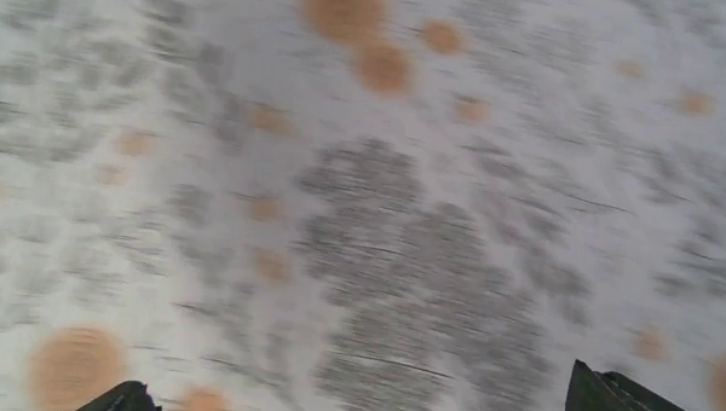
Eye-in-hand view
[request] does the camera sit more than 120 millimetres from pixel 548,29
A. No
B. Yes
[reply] B.
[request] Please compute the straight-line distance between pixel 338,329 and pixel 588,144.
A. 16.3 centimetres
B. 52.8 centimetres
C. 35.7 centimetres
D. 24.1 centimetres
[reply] A.
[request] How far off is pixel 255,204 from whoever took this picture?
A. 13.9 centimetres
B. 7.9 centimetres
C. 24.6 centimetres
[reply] C.
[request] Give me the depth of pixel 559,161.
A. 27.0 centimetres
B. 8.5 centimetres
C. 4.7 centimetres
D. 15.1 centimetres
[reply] A.
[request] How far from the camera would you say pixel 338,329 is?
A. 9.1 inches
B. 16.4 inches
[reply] A.
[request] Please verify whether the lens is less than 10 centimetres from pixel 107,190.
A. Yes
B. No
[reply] B.
